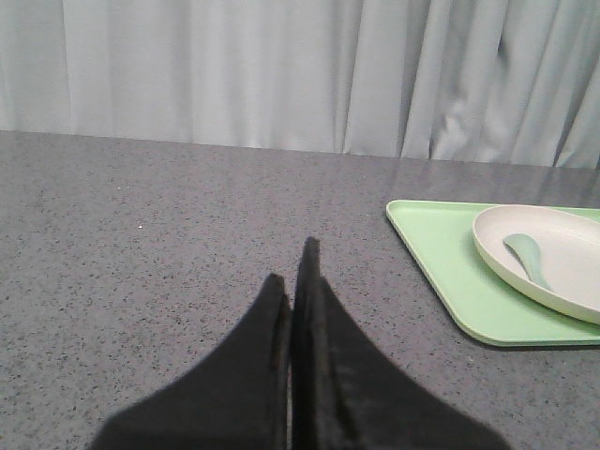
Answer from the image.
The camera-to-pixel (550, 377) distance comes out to 382 millimetres.
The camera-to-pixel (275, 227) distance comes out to 550 millimetres.
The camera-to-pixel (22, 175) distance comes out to 589 millimetres.
